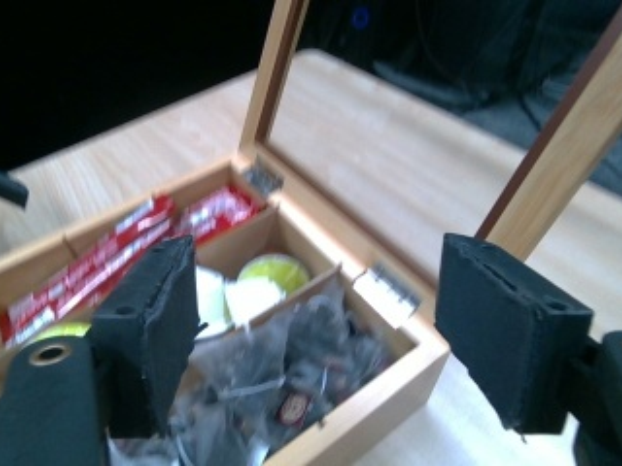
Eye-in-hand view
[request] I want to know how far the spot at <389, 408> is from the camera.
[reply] I'd say 0.228 m.
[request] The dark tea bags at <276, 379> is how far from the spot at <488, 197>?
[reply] 0.151 m or so.
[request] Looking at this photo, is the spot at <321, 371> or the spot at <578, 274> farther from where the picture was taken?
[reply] the spot at <578, 274>
